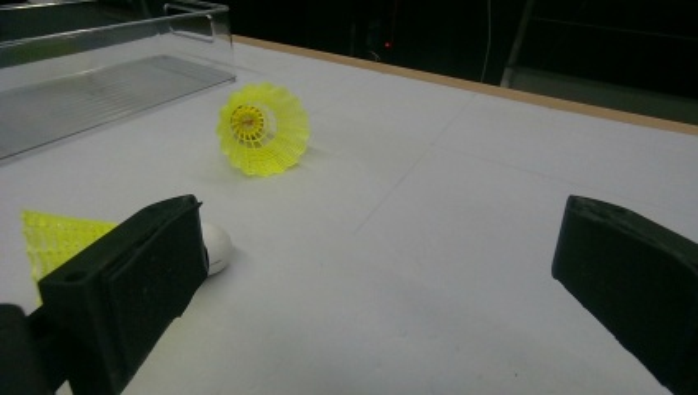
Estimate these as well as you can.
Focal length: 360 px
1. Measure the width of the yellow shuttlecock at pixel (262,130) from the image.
6.3 centimetres.
